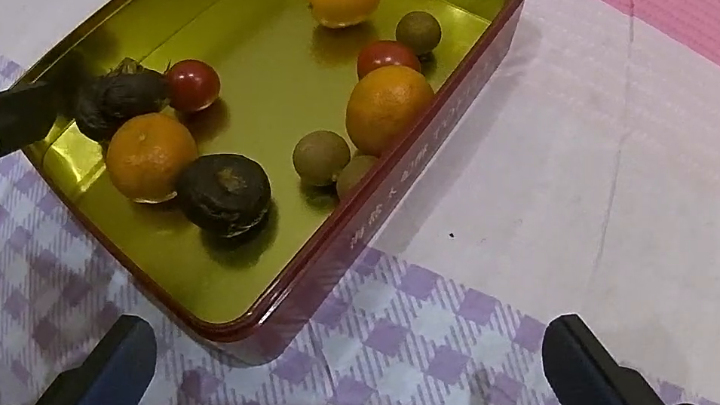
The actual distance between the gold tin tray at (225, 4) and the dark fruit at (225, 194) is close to 15.9 centimeters.
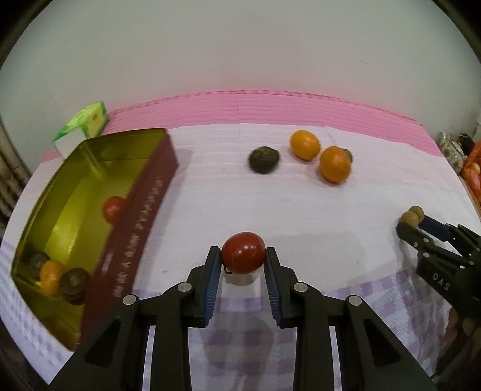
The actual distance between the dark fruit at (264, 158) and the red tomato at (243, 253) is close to 12.1 centimeters.
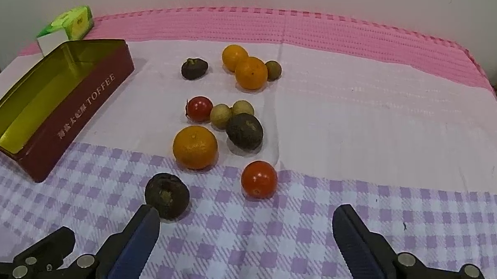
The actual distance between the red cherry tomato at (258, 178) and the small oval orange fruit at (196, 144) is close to 6.3 centimeters.
